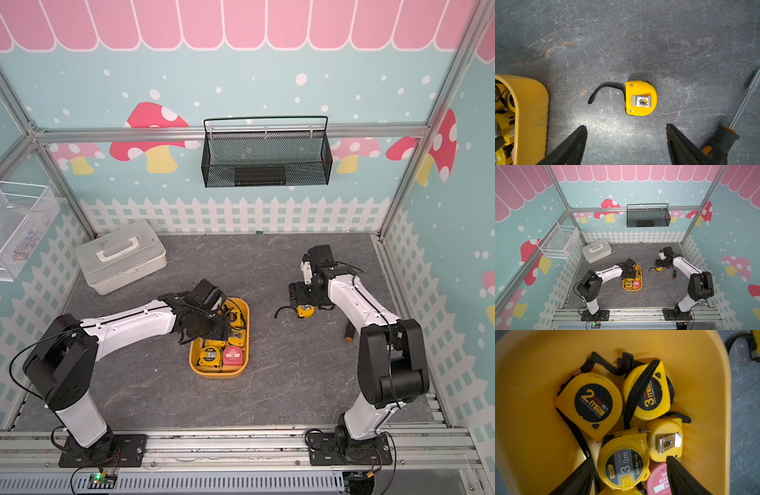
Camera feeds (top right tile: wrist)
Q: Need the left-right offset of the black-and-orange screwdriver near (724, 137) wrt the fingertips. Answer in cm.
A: Right by 16.1 cm
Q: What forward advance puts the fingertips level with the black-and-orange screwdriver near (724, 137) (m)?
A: 0.036 m
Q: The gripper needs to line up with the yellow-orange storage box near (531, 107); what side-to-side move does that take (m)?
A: Left by 0.169 m
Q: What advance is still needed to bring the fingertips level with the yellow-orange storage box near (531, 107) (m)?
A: 0.063 m
